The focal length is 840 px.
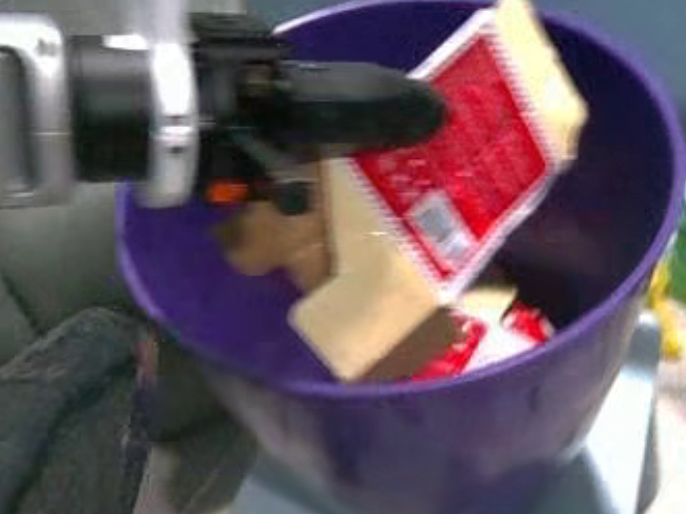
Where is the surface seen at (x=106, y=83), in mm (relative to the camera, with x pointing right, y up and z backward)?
(-74, 54, -271)

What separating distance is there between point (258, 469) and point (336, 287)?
34.4cm

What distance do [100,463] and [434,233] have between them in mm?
323

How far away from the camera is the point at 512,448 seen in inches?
16.09

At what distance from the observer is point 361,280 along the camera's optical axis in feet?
1.24

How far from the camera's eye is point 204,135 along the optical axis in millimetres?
295

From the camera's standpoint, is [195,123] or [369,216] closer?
[195,123]

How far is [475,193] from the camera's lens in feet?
1.34

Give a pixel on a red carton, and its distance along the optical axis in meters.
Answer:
[473,141], 0.398 meters

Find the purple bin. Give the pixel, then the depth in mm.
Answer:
[587,340], 346 mm

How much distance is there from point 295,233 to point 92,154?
127mm

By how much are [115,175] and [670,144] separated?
264mm

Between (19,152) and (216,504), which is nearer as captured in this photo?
(19,152)

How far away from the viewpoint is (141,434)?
3.66 inches

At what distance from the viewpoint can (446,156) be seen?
0.39 meters

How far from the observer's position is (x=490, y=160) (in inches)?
16.05

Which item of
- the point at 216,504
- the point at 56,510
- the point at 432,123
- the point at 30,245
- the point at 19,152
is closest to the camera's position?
the point at 56,510

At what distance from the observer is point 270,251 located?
0.40m

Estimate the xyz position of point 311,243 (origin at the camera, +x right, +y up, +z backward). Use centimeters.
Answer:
(-1.4, 0.6, -39.0)
